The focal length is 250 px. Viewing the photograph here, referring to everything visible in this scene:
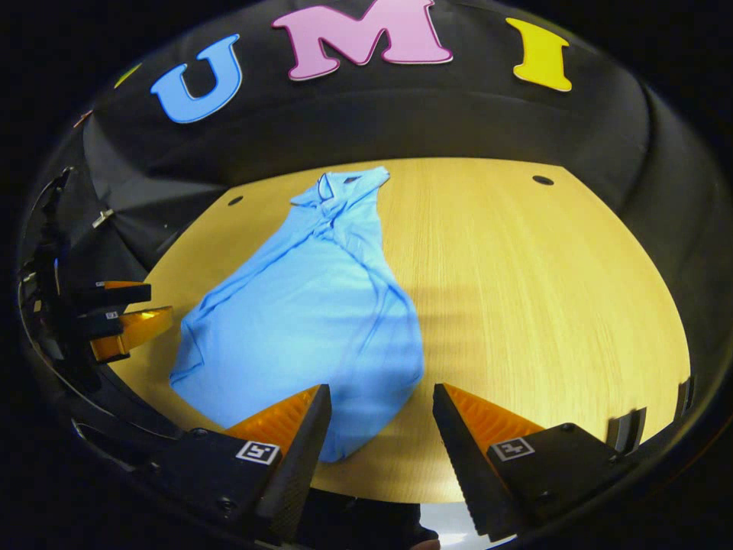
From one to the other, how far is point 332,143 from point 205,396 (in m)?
0.684

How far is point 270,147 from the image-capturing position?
0.579 metres

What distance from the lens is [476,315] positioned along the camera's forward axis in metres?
0.239

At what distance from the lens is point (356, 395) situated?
20.2 centimetres

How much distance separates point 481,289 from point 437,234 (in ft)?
0.412

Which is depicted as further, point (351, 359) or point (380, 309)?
point (380, 309)

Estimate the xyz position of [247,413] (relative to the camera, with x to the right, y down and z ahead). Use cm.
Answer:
(-13.0, 16.6, 19.9)

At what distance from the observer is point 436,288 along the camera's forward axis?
277mm

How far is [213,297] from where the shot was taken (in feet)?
1.098

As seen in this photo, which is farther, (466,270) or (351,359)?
(466,270)

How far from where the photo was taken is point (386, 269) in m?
0.303

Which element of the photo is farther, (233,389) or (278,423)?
(233,389)

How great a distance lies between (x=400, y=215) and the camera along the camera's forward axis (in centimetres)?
40.3

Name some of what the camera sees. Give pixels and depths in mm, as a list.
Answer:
- wooden table (537, 305): 226 mm
- light blue polo shirt (304, 314): 285 mm

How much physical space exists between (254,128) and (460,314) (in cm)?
69.9

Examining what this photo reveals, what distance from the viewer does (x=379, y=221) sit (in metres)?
0.400

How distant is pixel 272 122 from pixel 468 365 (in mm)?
716

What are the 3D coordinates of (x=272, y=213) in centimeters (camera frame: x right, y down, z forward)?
(-21.3, -15.9, 51.1)
